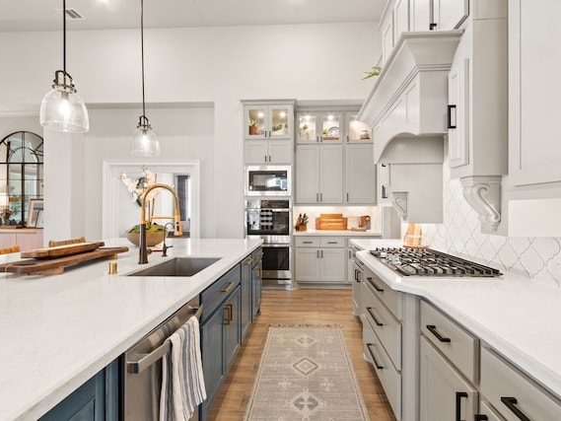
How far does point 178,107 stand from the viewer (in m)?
5.53

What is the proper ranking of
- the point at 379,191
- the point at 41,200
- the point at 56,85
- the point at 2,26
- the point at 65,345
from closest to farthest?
the point at 65,345 < the point at 56,85 < the point at 379,191 < the point at 2,26 < the point at 41,200

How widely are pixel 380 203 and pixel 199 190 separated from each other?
114 inches

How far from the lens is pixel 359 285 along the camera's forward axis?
10.8 feet

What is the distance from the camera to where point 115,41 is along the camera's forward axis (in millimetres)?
5297

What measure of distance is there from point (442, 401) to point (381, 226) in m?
3.72

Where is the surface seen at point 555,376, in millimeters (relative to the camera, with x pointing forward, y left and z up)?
(720, -601, -362)

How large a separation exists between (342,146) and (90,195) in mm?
4160

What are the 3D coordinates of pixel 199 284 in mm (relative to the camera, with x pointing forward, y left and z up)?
(1592, 373, -343)

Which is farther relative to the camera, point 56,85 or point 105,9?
point 105,9

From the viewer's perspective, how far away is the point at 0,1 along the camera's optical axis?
461 cm

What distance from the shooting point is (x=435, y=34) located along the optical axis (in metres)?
1.69

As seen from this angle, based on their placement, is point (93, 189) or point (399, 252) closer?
point (399, 252)

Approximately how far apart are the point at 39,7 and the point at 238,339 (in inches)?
204

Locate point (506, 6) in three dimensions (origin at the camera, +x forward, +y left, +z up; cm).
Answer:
(152, -104, 94)

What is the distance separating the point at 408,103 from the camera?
2.06 metres

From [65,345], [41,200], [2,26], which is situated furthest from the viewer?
[41,200]

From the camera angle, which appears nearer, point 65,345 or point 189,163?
point 65,345

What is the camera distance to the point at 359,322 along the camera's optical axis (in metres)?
3.58

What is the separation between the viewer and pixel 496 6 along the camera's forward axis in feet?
4.99

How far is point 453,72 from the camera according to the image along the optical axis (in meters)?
1.76

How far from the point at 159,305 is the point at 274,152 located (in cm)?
396

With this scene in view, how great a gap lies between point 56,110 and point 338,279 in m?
3.99
